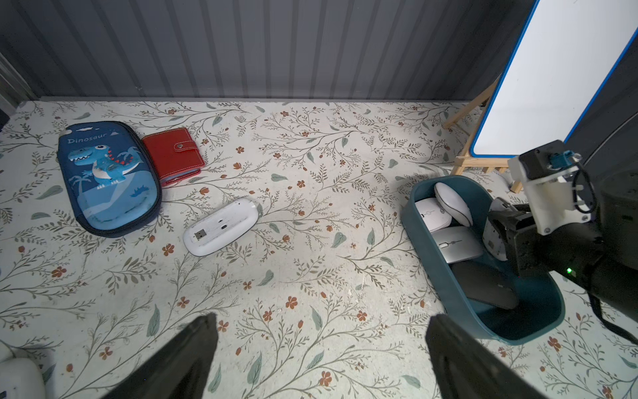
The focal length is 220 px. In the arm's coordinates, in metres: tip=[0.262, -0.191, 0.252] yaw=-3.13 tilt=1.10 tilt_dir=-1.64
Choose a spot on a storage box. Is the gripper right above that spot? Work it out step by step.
Storage box: at (515, 326)
Going straight down, the gripper lands at: (290, 355)
Error right in the image ≈ 0.321 m
Error up in the image ≈ 0.033 m
Image right, in the arm's axes = (cos(yaw), sin(yaw)) = (cos(-3.13), sin(-3.13)) = (-1.000, -0.012)
Image up, in the arm's axes = (-sin(yaw), cos(yaw)) = (0.012, -1.000)
Move = error right · image right + error up · image up = 0.321 · (-1.000, -0.012) + 0.033 · (0.012, -1.000) = (-0.321, -0.037) m
Goal = tip + move = (0.262, -0.191) + (-0.321, -0.037) = (-0.059, -0.228) m
Distance to move = √((-0.321)² + (-0.037)²) = 0.323 m
Lined up (within 0.02 m)? 0.323 ≥ 0.02, so no
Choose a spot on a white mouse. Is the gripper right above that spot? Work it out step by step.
White mouse: at (448, 197)
Going straight down, the gripper lands at: (290, 355)
Error right in the image ≈ 0.258 m
Error up in the image ≈ 0.215 m
Image right, in the arm's axes = (cos(yaw), sin(yaw)) = (cos(-3.13), sin(-3.13)) = (-1.000, -0.012)
Image up, in the arm's axes = (-sin(yaw), cos(yaw)) = (0.012, -1.000)
Move = error right · image right + error up · image up = 0.258 · (-1.000, -0.012) + 0.215 · (0.012, -1.000) = (-0.255, -0.218) m
Goal = tip + move = (0.262, -0.191) + (-0.255, -0.218) = (0.007, -0.409) m
Distance to move = √((-0.255)² + (-0.218)²) = 0.335 m
Lined up (within 0.02 m)? 0.335 ≥ 0.02, so no
